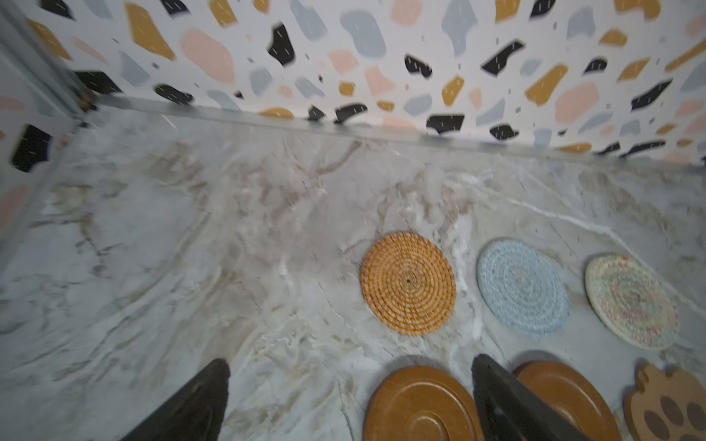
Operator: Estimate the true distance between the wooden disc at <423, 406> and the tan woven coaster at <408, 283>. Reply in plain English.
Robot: The segment joining the wooden disc at <423, 406> and the tan woven coaster at <408, 283> has a length of 0.106 metres.
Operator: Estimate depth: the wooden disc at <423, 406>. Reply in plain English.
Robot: From the lens, the wooden disc at <423, 406> is about 0.222 metres away.
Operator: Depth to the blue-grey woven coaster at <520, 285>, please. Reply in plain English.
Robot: From the lens, the blue-grey woven coaster at <520, 285> is about 0.285 metres away.
